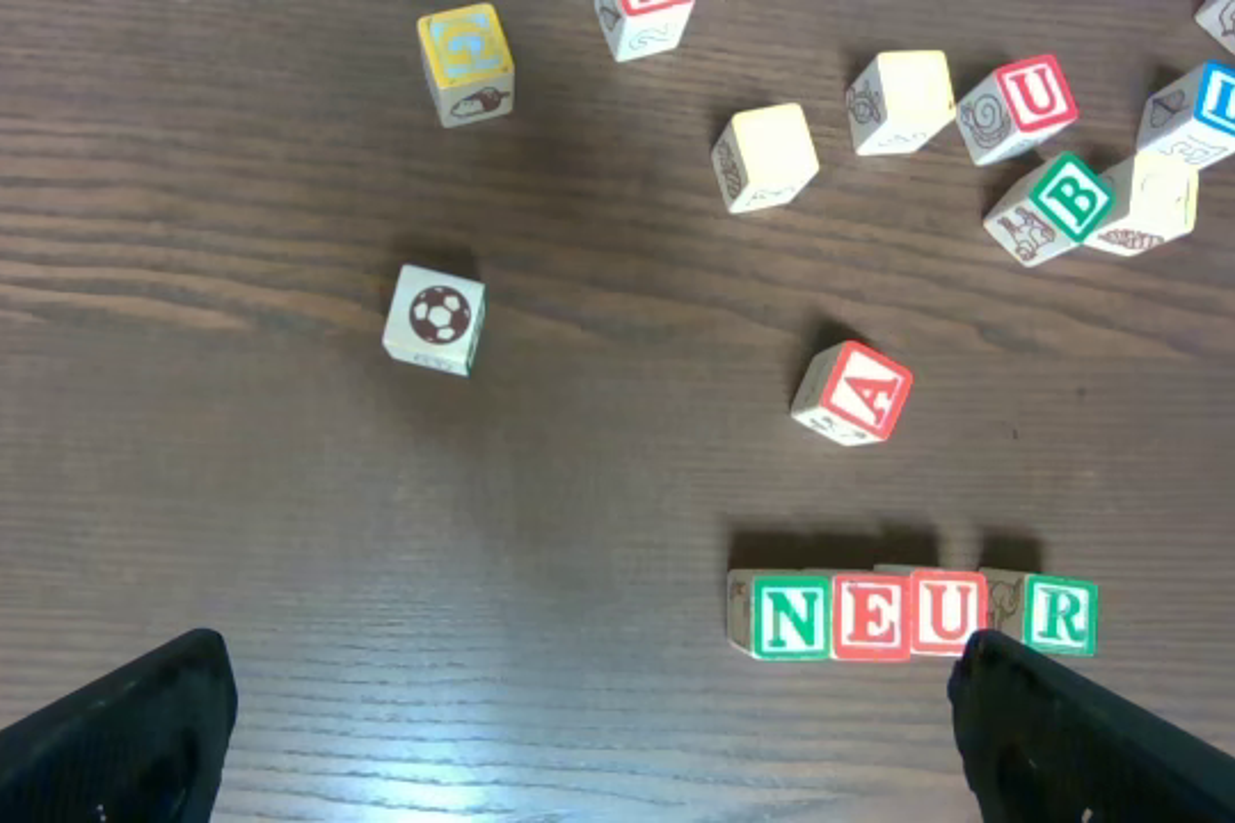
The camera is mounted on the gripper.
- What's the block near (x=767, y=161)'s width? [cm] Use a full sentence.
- Side to side, the width of the block near (x=767, y=161) is about 4.0 cm.
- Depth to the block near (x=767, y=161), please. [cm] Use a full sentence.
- In this image, the depth of the block near (x=767, y=161) is roughly 28.6 cm.
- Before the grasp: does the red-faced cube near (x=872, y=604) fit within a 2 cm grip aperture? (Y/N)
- N
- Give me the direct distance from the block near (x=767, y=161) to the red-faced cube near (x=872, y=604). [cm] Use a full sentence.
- The segment joining the block near (x=767, y=161) and the red-faced cube near (x=872, y=604) has a length of 17.1 cm.
